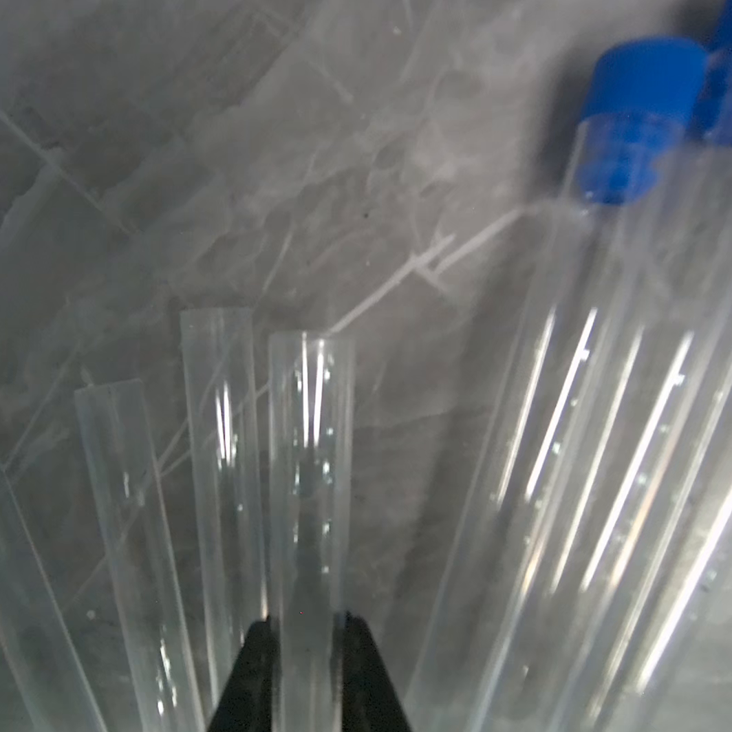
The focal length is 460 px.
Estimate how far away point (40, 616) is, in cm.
13.2
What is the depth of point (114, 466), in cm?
11.9
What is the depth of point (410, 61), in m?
0.090
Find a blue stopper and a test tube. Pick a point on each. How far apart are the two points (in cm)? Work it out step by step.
Blue stopper: pixel (647, 78), depth ≈ 7.0 cm
Test tube: pixel (312, 362), depth ≈ 10.2 cm
Gap across the image ≈ 6.6 cm
Depth gap = 10.2 − 7.0 = 3.2 cm
Distance = √(gap across the image² + depth gap²) = √(6.6² + 3.2²) = 7.3 cm
